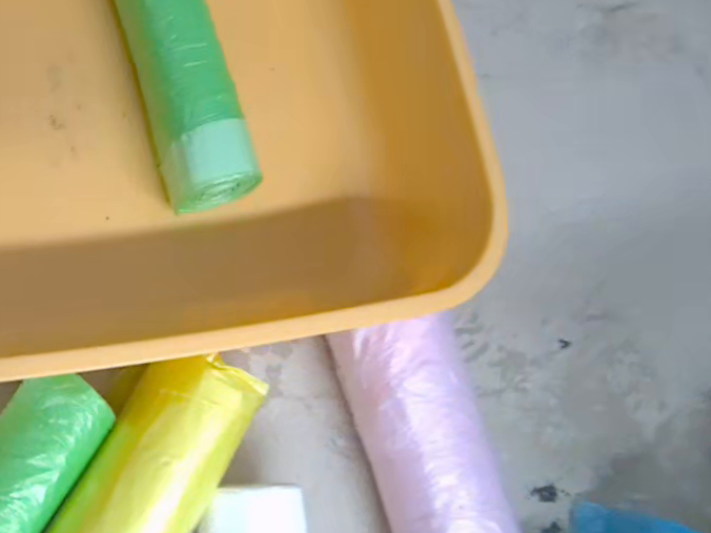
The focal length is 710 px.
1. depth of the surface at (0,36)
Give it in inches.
Approx. 11.8 inches
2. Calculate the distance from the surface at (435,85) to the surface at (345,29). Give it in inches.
Approx. 2.6 inches
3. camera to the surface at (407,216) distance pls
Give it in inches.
Approx. 15.2 inches
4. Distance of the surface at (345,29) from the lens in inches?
Approx. 15.9 inches
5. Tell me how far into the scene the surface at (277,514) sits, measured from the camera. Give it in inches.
Approx. 11.8 inches
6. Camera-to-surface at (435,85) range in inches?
Approx. 14.5 inches
